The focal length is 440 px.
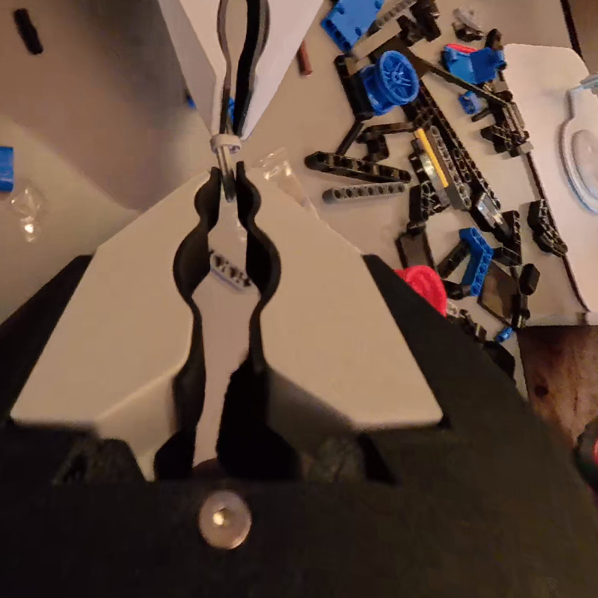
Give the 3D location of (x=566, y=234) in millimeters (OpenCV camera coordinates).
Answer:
(200, -57, 373)

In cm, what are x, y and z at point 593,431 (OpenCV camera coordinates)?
(15.5, 6.5, 29.1)

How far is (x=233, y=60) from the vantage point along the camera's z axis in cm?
19.1

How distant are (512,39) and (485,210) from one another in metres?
0.19

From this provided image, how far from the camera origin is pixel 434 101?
27.8 centimetres

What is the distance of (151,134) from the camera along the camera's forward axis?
0.542 ft

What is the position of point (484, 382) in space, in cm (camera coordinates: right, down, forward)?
(2.8, 1.1, 7.9)

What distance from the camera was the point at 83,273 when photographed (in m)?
0.08

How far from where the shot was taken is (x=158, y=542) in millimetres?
52

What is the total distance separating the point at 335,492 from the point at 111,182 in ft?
0.46

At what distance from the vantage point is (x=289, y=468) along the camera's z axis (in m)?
0.19

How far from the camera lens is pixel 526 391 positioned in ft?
1.04

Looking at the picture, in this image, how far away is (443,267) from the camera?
0.27 meters

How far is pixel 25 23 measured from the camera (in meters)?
0.13
